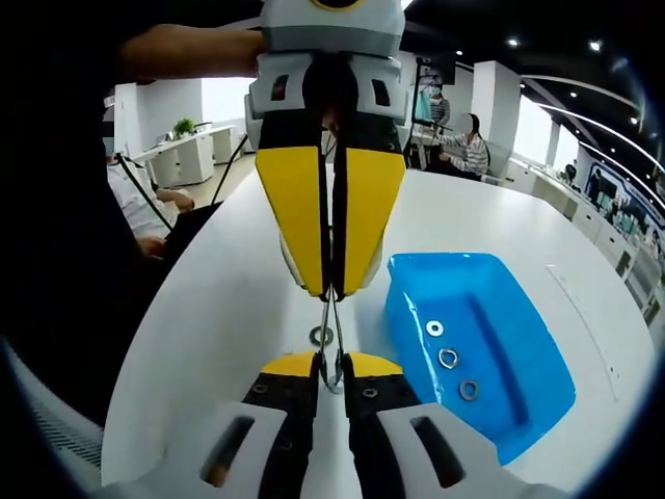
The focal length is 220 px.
Depth to point (428,206), please. Roughly is fine. Answer in a sentence. -> Along the camera's viewing axis, point (428,206) is 382 mm out.
Determine whether point (377,310) is positioned farther from the camera than point (432,375). Reply YES or NO. -> YES
Say whether point (192,105) is located less than 1200 mm from the camera that shot this. Reply YES or NO. -> NO
Is point (303,237) farther from the camera than point (208,145), or is it the other way around? Answer in a sentence. -> Looking at point (303,237) and point (208,145), the one further back is point (208,145).
Compute the depth of point (203,408) in camera coordinates. Roughly is fine. Answer in a sentence. -> The range from the camera to point (203,408) is 106 mm.
Estimate, in the real 3D scene, the distance from point (303,237) to point (192,105). Roughly is fine. Answer in a sentence. -> The actual distance between point (303,237) and point (192,105) is close to 4777 mm.
Distance between point (428,206) and point (203,408) please
Roughly is fine. Tell me briefly. -> Straight-line distance, point (428,206) to point (203,408): 436 mm.
